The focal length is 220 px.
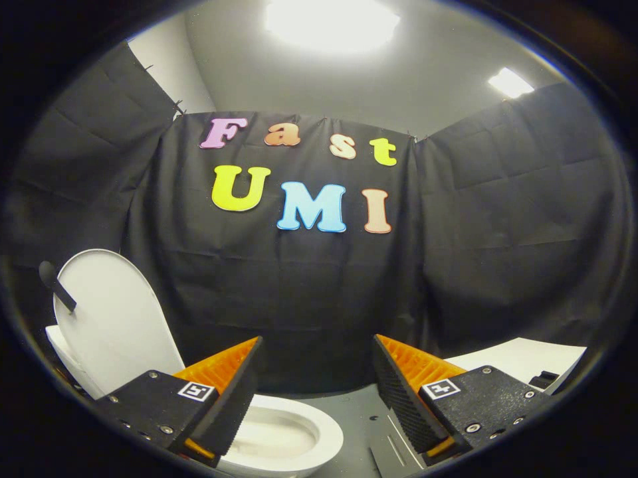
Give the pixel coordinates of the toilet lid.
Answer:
(112,318)

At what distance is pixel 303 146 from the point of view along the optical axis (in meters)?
1.220

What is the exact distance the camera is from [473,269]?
2.692ft

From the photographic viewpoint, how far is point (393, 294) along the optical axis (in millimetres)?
1127

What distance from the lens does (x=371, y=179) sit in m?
1.232

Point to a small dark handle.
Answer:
(56, 284)

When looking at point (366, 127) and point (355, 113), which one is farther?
point (355, 113)

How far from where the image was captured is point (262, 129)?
119.6 centimetres

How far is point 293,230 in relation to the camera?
43.39 inches

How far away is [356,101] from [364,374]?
2637mm

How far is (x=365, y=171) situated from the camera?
123.9 cm

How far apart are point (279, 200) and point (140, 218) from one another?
2.619ft

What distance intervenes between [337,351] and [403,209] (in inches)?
39.95

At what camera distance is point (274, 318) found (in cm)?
101.8

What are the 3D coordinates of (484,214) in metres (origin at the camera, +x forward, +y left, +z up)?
(0.825, -0.794, 0.144)

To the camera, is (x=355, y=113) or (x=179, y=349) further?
(x=355, y=113)

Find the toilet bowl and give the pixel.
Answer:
[284,438]

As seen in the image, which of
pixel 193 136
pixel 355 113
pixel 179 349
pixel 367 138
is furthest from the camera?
pixel 355 113

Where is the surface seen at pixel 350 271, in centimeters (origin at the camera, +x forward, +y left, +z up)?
(111.5, -16.5, -19.6)

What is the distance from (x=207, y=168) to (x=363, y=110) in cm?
169.1
